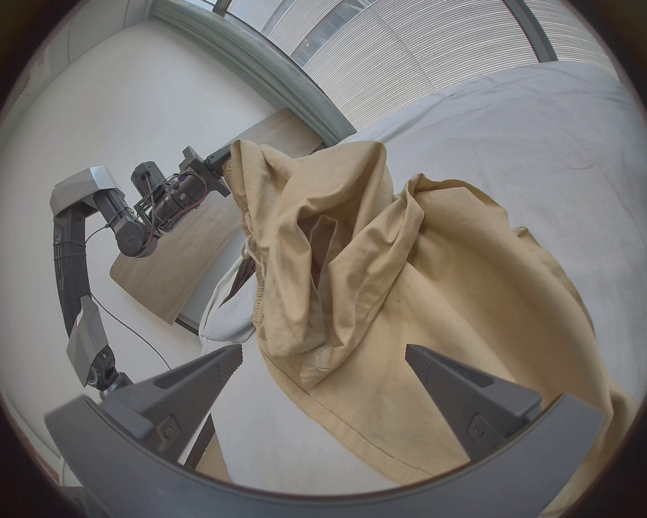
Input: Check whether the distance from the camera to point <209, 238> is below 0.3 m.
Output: nope
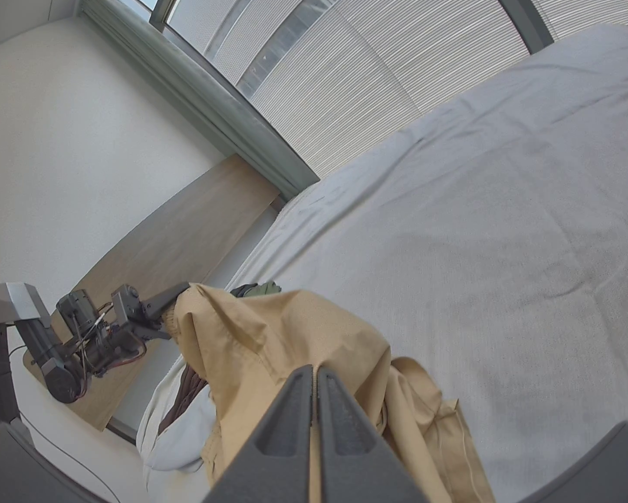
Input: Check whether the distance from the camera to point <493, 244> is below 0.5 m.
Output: yep
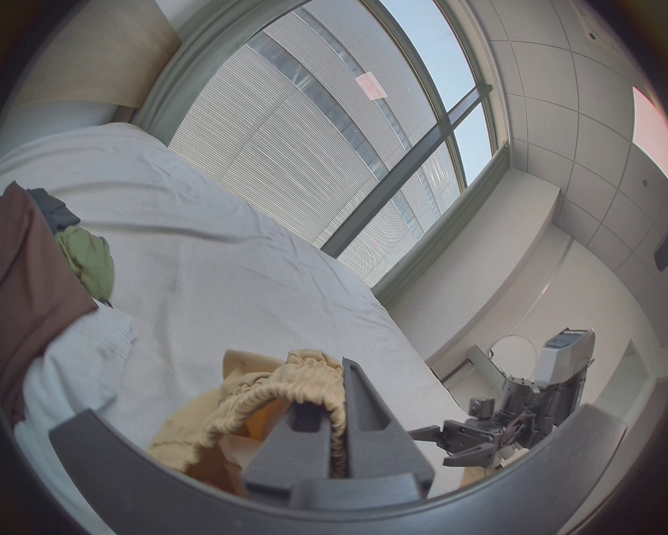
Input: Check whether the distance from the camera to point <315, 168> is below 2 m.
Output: yep
